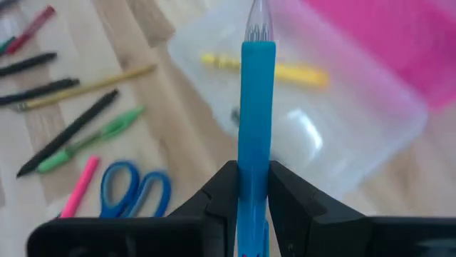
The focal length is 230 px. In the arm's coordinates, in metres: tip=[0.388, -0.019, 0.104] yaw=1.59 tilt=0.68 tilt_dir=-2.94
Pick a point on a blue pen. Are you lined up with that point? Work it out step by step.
Blue pen: at (254, 107)
Going straight down, the gripper lands at: (251, 169)
Error right in the image ≈ 0.003 m
Error up in the image ≈ 0.021 m
Image right, in the arm's axes = (cos(yaw), sin(yaw)) = (cos(1.59), sin(1.59)) = (-0.019, 1.000)
Image up, in the arm's axes = (-sin(yaw), cos(yaw)) = (-1.000, -0.019)
Move = error right × image right + error up × image up = 0.003 × (-0.019, 1.000) + 0.021 × (-1.000, -0.019) = (-0.021, 0.003) m
Goal = tip + move = (0.388, -0.019) + (-0.021, 0.003) = (0.367, -0.016) m
Length of the move = √((-0.021)² + 0.003²) = 0.021 m
Lined up (within 0.02 m)? 0.021 ≥ 0.02, so no
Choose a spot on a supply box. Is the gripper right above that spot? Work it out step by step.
Supply box: at (356, 135)
Going straight down, the gripper lands at: (251, 169)
Error right in the image ≈ 0.094 m
Error up in the image ≈ 0.044 m
Image right, in the arm's axes = (cos(yaw), sin(yaw)) = (cos(1.59), sin(1.59)) = (-0.019, 1.000)
Image up, in the arm's axes = (-sin(yaw), cos(yaw)) = (-1.000, -0.019)
Move = error right × image right + error up × image up = 0.094 × (-0.019, 1.000) + 0.044 × (-1.000, -0.019) = (-0.046, 0.093) m
Goal = tip + move = (0.388, -0.019) + (-0.046, 0.093) = (0.342, 0.074) m
Length of the move = √((-0.046)² + 0.093²) = 0.104 m
Lined up (within 0.02 m)? 0.104 ≥ 0.02, so no
